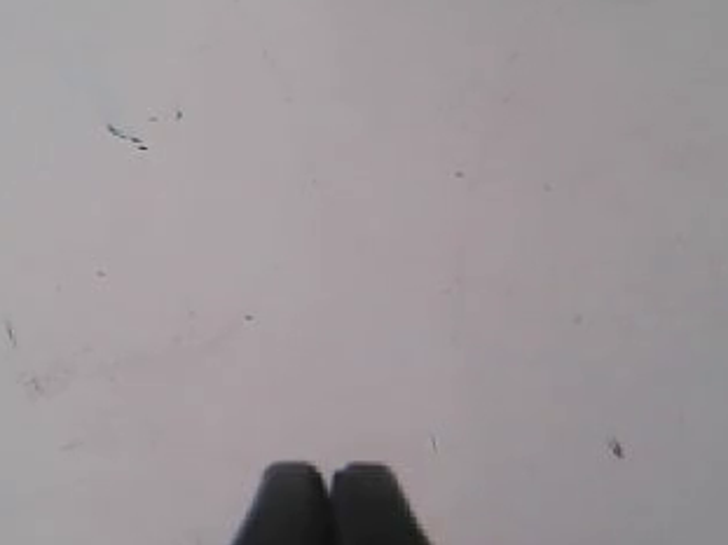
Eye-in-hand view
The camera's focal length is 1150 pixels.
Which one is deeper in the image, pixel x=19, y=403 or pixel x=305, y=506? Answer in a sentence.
Comparing how far pixel x=305, y=506 and pixel x=19, y=403 are from the camera, the farther is pixel x=19, y=403.

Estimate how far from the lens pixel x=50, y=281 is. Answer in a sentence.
Seen from the camera, pixel x=50, y=281 lies at a depth of 0.270 metres.

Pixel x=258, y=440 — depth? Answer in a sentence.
The depth of pixel x=258, y=440 is 0.247 metres.

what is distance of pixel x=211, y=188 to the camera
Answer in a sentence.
The distance between the lens and pixel x=211, y=188 is 0.296 metres.

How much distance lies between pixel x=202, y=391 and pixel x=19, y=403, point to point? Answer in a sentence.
As the crow flies, pixel x=202, y=391 to pixel x=19, y=403 is 0.039 metres.

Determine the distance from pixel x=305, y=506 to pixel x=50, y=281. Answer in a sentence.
The straight-line distance between pixel x=305, y=506 and pixel x=50, y=281 is 0.181 metres.

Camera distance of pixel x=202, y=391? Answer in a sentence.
The estimated depth of pixel x=202, y=391 from the camera is 0.253 metres.

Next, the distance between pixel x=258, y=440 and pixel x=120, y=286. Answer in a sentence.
In the real scene, pixel x=258, y=440 and pixel x=120, y=286 are separated by 0.054 metres, point to point.

